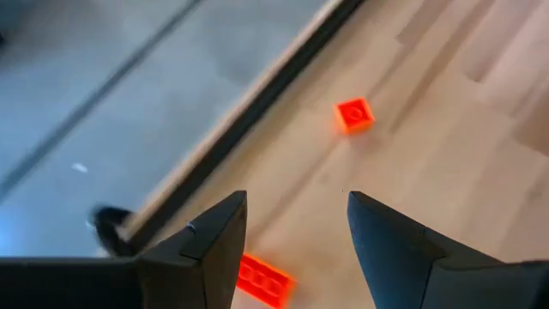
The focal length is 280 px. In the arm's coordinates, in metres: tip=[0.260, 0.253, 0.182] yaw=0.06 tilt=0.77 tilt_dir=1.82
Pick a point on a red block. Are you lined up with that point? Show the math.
Red block: at (262, 280)
Going straight down, the gripper lands at: (322, 247)
Gap right in the image ≈ -0.059 m
Gap up in the image ≈ -0.031 m
Image right, in the arm's axes = (cos(yaw), sin(yaw)) = (cos(0.06), sin(0.06)) = (0.998, 0.060)
Image up, in the arm's axes = (-sin(yaw), cos(yaw)) = (-0.060, 0.998)
Move = gap right × image right + gap up × image up = -0.059 × (0.998, 0.060) + (-0.031) × (-0.060, 0.998) = (-0.057, -0.034) m
New position = tip + move = (0.260, 0.253) + (-0.057, -0.034) = (0.203, 0.219) m
Length of the move = √((-0.057)² + (-0.034)²) = 0.066 m
Lined up (within 0.02 m)? 0.066 ≥ 0.02, so no
